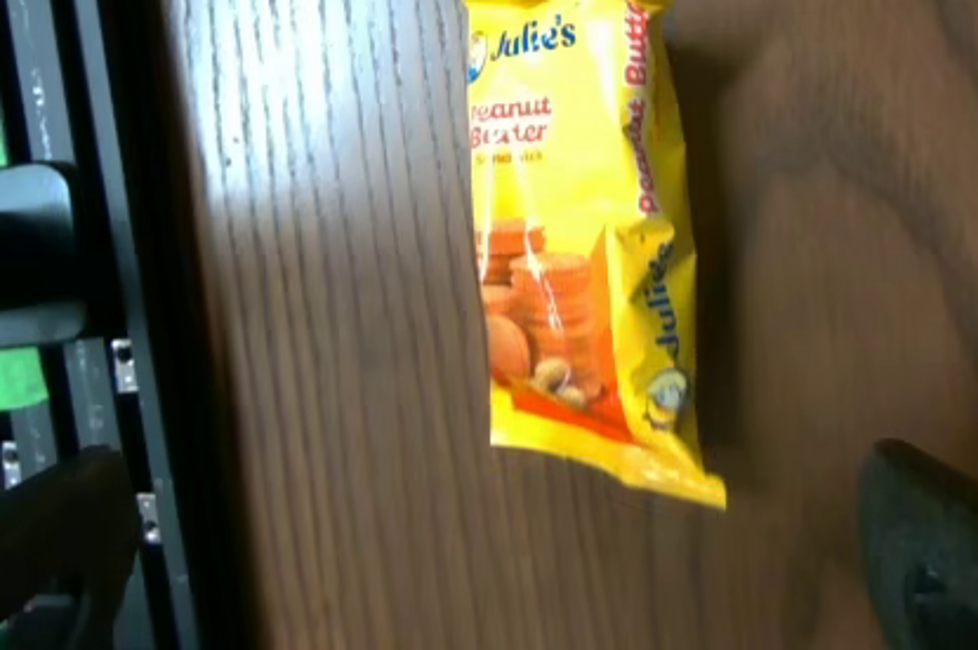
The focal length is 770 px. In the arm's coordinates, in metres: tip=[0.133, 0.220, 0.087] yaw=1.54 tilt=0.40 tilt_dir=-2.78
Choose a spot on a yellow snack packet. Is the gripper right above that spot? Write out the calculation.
Yellow snack packet: pixel (576, 135)
Going straight down, the gripper lands at: (535, 371)
Offset right in the image ≈ 0.008 m
Offset up in the image ≈ 0.048 m
Image right, in the arm's axes = (cos(yaw), sin(yaw)) = (cos(1.54), sin(1.54)) = (0.031, 1.000)
Image up, in the arm's axes = (-sin(yaw), cos(yaw)) = (-1.000, 0.031)
Move = offset right × image right + offset up × image up = 0.008 × (0.031, 1.000) + 0.048 × (-1.000, 0.031) = (-0.048, 0.009) m
New position = tip + move = (0.133, 0.220) + (-0.048, 0.009) = (0.085, 0.229) m
Length of the move = √((-0.048)² + 0.009²) = 0.049 m
Lined up (within 0.02 m)? 0.049 ≥ 0.02, so no
